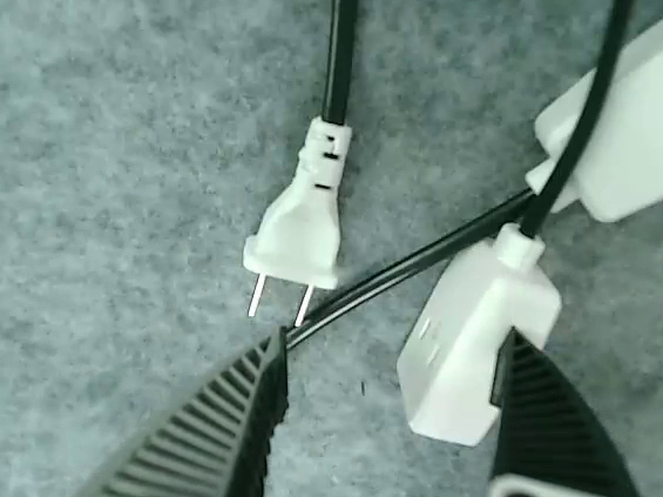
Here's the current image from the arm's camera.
Between the surface at column 519, row 59 and the plug at pixel column 295, row 229, the distance is 6.6 centimeters.
The Euclidean distance from the surface at column 596, row 210 to the surface at column 506, row 220 measures 2.1 centimeters.
Measured point to point, the surface at column 554, row 297 and the surface at column 364, row 182 are 5.4 centimeters apart.
Looking through the camera, the plug at pixel column 295, row 229 is about 12.9 centimeters away.
